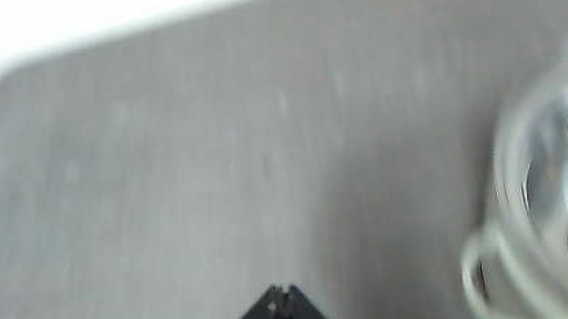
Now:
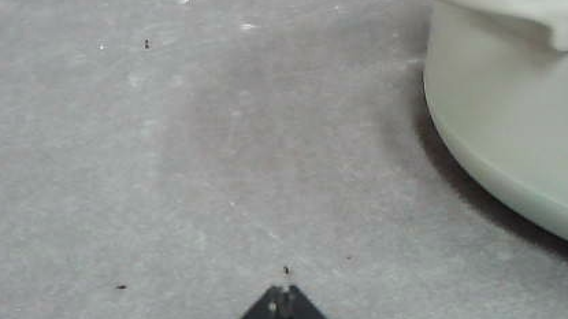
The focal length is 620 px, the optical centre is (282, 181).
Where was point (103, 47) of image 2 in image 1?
[235, 167]
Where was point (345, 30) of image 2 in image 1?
[415, 132]
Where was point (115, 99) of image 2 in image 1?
[259, 230]
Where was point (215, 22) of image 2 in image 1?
[312, 128]
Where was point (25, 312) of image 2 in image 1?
out of view
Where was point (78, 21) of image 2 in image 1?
[208, 134]
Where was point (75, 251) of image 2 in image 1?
out of view
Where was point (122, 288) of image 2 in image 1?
out of view
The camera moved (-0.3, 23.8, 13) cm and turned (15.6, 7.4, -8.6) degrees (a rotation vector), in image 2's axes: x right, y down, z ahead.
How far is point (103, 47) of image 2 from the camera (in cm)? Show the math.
Same point in image 1: (235, 167)
Lens distortion: small
With the camera's turn undone = (235, 167) rotated by (-15.6, -7.4, 8.6) degrees = (140, 326)
Parallax in y = 326 - 47 = 279 px
Pixels from centre = 326 - 181 = 145 px
Depth = (focal length * move down - pixels from centre * move ahead) / parallax = (620 * 23.8 - 145 * 13) / 279 = (14756 - 1885) / 279 = 12871 / 279 = 46.1 cm
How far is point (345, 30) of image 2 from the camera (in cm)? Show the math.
Same point in image 1: (415, 132)
Lens distortion: small
With the camera's turn undone = (415, 132) rotated by (-15.6, -7.4, 8.6) degrees = (328, 316)
Parallax in y = 316 - 30 = 286 px
Pixels from centre = 316 - 181 = 135 px
Depth = (focal length * move down - pixels from centre * move ahead) / parallax = (620 * 23.8 - 135 * 13) / 286 = (14756 - 1755) / 286 = 13001 / 286 = 45.5 cm
